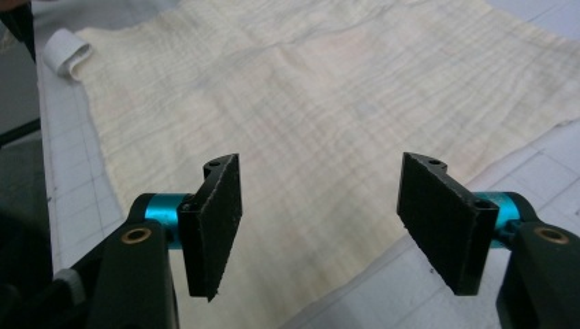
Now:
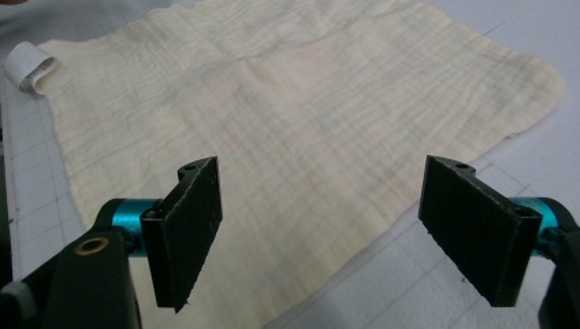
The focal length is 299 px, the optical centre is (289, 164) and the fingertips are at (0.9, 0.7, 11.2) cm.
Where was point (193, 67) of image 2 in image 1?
[224, 55]
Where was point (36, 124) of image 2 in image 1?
[72, 107]
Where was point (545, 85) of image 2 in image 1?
out of view
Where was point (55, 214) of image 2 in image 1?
[91, 194]
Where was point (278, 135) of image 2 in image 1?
[313, 119]
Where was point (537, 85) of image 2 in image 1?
out of view
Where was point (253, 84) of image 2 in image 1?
[287, 70]
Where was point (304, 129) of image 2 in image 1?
[340, 114]
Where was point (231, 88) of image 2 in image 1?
[265, 74]
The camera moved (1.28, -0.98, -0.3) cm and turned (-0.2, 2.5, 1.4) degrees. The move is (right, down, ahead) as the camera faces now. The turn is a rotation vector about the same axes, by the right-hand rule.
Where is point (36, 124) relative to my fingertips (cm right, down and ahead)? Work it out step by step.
Match in image 1: (72, 107)
Lens distortion: small
Without the rotation = (72, 107) rotated by (0.2, -2.5, -1.4) degrees = (50, 110)
Parallax in x = 50 - 36 = 14 px
Pixels from centre = 50 - 289 = -239 px
Depth = (focal length * move right - pixels from centre * move ahead) / parallax = (299 * 1.28 - (-239) * (-0.3)) / 14 = (382.72 - 71.7) / 14 = 311.02 / 14 = 22.2 cm
Right of the camera ≈ -19.1 cm
Down from the camera ≈ -3.0 cm
Offset = (right, down, depth) - fingertips = (-19.1, -3.0, 22.2) - (0.9, 0.7, 11.2) = (-20.0, -3.7, 11.0) cm
Between the fingers? no
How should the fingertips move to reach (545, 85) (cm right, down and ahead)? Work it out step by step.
Match in image 1: out of view, so can't triangulate
Estimated depth ≈ 18.3 cm
Right of the camera = (x - centre x) * depth / focal length = (545 - 289) * 18.3 / 299 = 15.7 cm
Down from the camera = (y - centre y) * depth / focal length = (85 - 164) * 18.3 / 299 = -4.8 cm
Offset = (right, down, depth) - fingertips = (15.7, -4.8, 18.3) - (0.9, 0.7, 11.2) = (14.8, -5.5, 7.1) cm
Between the fingers? no
